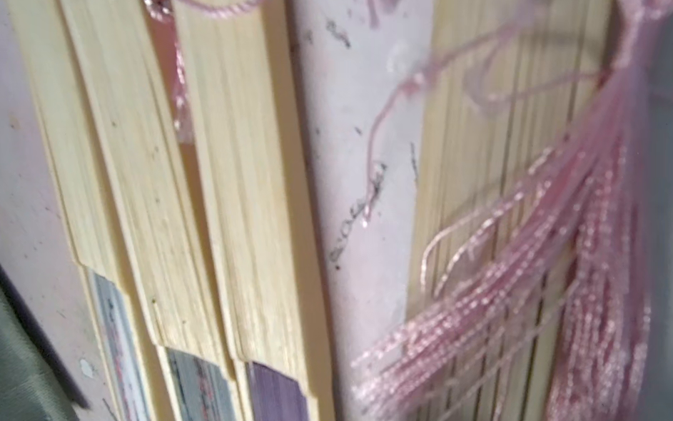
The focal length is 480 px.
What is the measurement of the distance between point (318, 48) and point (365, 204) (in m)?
0.03

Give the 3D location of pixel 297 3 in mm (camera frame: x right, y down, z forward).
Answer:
(-6, -34, 89)

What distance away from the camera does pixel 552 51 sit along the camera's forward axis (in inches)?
2.33

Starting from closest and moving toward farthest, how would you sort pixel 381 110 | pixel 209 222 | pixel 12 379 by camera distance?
pixel 381 110
pixel 209 222
pixel 12 379

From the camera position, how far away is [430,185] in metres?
0.07

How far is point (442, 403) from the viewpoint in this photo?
0.08m

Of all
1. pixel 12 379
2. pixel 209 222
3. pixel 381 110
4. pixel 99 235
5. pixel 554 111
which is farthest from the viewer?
pixel 12 379

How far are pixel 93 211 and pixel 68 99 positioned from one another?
0.097 ft

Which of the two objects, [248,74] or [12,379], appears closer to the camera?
[248,74]

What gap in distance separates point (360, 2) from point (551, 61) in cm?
3.4

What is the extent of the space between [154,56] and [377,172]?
55 millimetres

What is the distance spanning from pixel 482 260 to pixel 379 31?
39 millimetres

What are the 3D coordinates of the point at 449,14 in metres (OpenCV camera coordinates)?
(0.016, -0.025, 0.066)

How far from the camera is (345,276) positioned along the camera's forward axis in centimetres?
10.4

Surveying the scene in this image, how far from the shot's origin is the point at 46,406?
257mm

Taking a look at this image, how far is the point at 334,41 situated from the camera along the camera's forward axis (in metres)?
0.09

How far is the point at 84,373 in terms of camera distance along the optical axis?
0.795ft

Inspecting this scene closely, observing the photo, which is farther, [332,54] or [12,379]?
[12,379]

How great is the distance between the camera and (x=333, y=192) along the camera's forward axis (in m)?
0.10

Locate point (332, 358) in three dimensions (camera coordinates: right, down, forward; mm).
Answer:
(0, 33, 116)

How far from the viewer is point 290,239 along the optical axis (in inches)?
3.98

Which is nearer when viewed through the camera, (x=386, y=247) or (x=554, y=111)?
(x=554, y=111)

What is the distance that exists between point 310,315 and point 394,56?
5.6 centimetres
